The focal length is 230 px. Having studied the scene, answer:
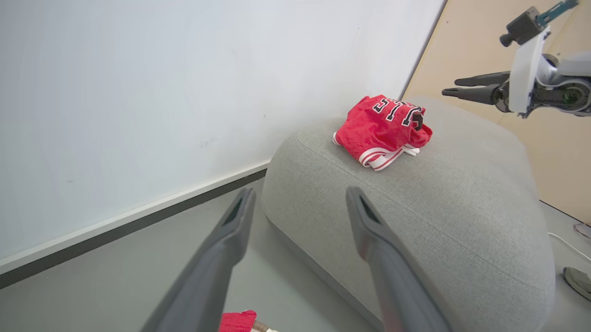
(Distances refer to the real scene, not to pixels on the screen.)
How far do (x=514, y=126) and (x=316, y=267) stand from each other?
1.388 metres

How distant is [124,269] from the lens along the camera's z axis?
500mm

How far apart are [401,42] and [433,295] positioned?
137.1cm

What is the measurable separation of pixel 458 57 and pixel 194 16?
1.405 meters

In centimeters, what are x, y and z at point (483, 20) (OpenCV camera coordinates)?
(95.9, -80.2, 108.5)

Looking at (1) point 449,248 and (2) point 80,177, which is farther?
(2) point 80,177

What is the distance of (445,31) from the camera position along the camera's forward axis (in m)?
1.214

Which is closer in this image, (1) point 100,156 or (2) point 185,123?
(1) point 100,156

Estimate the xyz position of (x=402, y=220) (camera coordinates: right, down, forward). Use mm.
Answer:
(175, 73, 368)

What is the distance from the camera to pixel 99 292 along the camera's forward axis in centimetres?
45.1

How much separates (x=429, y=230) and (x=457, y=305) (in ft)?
0.380

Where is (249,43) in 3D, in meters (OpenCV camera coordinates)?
(-0.114, -0.325, 0.538)

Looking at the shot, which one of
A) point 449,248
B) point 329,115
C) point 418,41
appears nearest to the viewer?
point 449,248

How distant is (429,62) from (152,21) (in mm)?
1471

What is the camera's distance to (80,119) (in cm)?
37.4

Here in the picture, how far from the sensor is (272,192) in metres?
0.540

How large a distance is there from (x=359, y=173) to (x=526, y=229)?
0.289 m

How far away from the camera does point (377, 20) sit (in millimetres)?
866

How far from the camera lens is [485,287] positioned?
31.1cm

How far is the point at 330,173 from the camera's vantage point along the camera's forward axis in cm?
43.4

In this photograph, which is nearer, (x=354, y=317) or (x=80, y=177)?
(x=80, y=177)

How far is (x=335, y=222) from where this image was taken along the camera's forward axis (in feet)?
1.416

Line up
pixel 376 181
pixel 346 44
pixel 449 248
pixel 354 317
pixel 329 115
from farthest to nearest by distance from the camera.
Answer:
pixel 329 115
pixel 346 44
pixel 354 317
pixel 376 181
pixel 449 248
